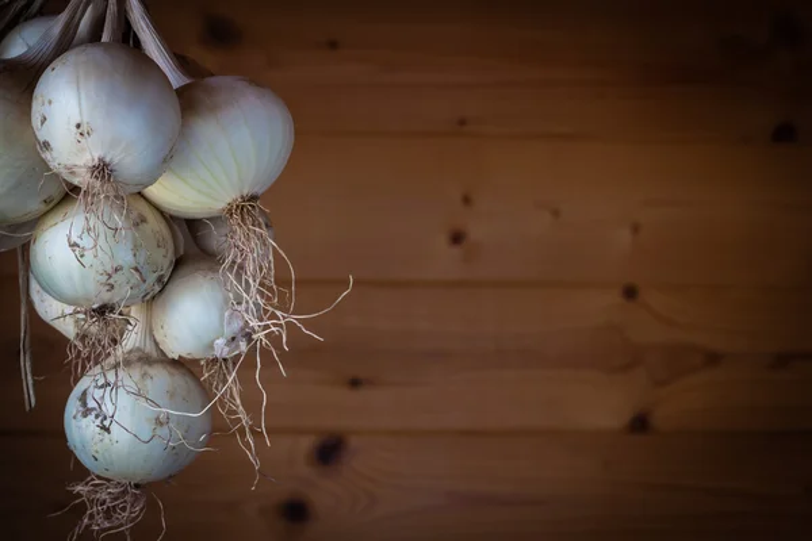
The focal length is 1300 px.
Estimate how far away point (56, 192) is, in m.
0.68
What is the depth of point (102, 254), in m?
0.67
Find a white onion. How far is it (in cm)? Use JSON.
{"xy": [138, 413], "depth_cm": 72.1}
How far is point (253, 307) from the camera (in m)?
0.73
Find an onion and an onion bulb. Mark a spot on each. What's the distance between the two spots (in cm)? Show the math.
Onion: at (102, 267), depth ≈ 67.4 cm
Onion bulb: at (230, 176), depth ≈ 70.0 cm
Gap in the image plane ≈ 8.0 cm
Depth gap = 70.0 − 67.4 = 2.6 cm
Distance = √(gap in the image plane² + depth gap²) = √(8.0² + 2.6²) = 8.4 cm
